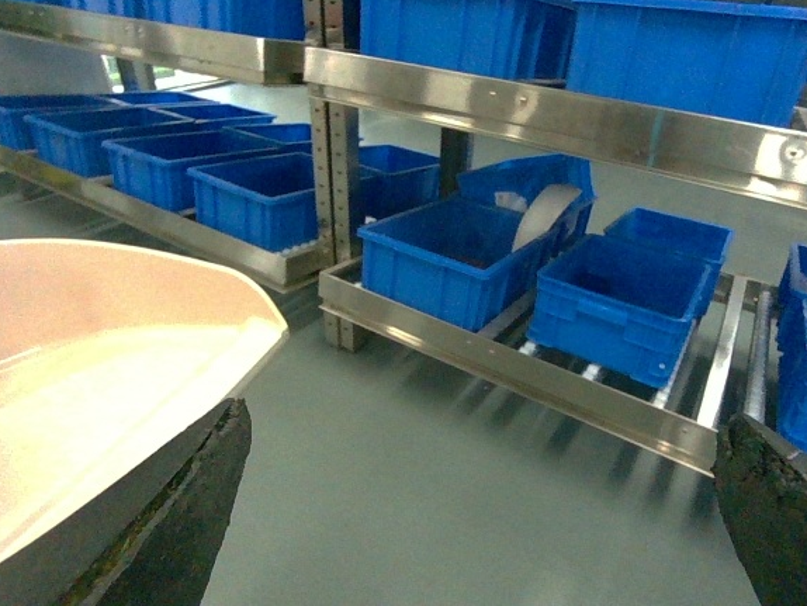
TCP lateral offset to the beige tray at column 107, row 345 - Left by 7.1 in.
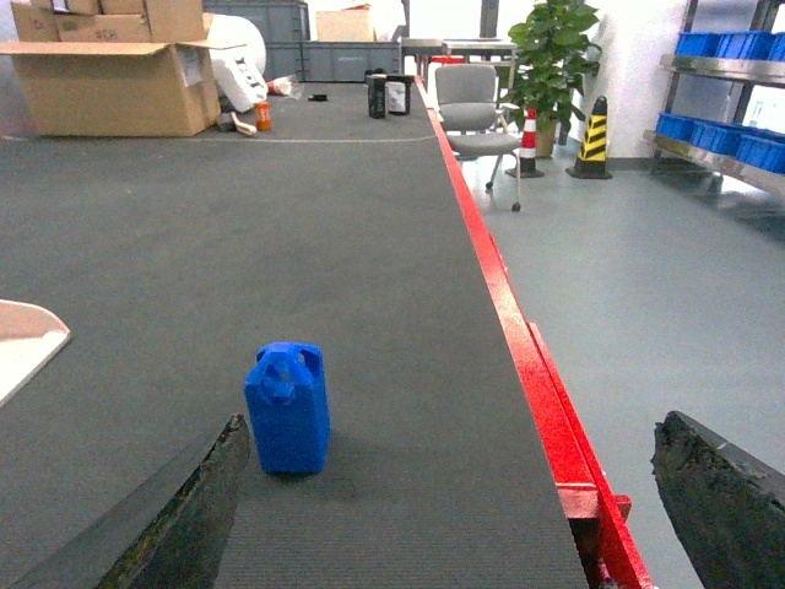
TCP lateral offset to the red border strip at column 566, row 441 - Right by 4.7 in.
